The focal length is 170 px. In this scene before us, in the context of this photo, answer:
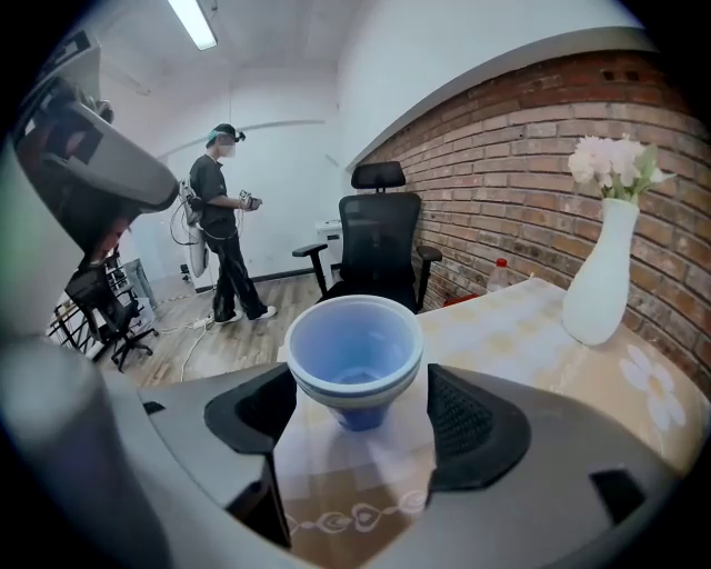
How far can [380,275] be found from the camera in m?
1.034

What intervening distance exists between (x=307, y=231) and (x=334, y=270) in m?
0.693

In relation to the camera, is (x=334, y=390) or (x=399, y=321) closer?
(x=334, y=390)

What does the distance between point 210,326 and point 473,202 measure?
2.320 metres

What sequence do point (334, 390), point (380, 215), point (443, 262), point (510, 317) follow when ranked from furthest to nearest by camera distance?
point (380, 215) → point (443, 262) → point (510, 317) → point (334, 390)

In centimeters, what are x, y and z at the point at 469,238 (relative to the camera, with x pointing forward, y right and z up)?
(66.6, 51.0, 20.7)

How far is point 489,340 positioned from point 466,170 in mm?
774

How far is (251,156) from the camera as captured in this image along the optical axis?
164.0 cm

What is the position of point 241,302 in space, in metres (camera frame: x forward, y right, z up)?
(1.388, -1.078, -0.178)

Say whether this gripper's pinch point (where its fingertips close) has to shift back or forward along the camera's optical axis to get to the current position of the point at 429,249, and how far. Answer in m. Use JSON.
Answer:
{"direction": "forward", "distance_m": 0.555}

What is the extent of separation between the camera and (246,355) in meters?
1.085

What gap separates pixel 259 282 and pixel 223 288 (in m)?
0.970

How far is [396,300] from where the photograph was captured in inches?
32.92

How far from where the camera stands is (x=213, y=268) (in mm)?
2046

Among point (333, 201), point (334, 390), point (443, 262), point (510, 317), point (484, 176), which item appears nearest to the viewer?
point (334, 390)

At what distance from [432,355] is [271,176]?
2.513 metres

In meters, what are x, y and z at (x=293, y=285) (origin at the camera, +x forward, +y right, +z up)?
(2.203, -0.859, -0.017)

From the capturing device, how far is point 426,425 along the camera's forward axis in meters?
0.105

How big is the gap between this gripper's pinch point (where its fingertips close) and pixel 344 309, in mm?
36

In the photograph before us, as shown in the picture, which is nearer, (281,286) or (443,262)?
(443,262)

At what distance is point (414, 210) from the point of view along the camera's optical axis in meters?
0.912

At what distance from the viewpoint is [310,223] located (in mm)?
2205

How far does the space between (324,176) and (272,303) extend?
1.755m

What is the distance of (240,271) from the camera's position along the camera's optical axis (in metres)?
1.302

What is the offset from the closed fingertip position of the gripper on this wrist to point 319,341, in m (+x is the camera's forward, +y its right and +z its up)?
(0.000, -0.018, 0.015)

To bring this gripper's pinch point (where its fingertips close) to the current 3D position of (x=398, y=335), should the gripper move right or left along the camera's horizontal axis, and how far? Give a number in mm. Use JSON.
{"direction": "right", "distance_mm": 33}

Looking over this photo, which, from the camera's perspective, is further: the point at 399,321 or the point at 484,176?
the point at 484,176
